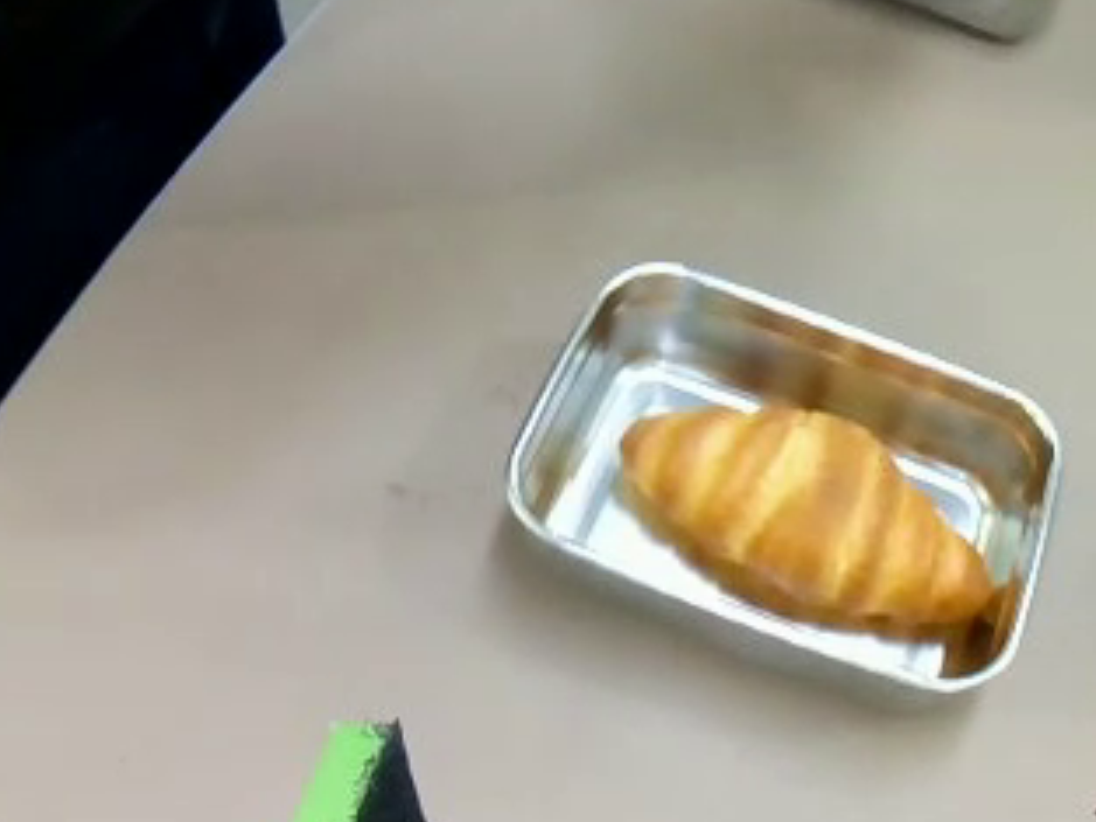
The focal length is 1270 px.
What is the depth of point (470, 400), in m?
0.502
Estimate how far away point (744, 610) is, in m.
0.464
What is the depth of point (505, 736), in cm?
42.9
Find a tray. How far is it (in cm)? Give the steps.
Location: (670, 341)
Endpoints: (731, 643), (850, 325)
Size in the image = √((850 - 731)² + (643 - 325)²) = 340 px
True size ≈ 12.7 cm
Distance from the camera = focal length · true size / size in the image = 1270 · 12.7 / 340 = 47.4 cm
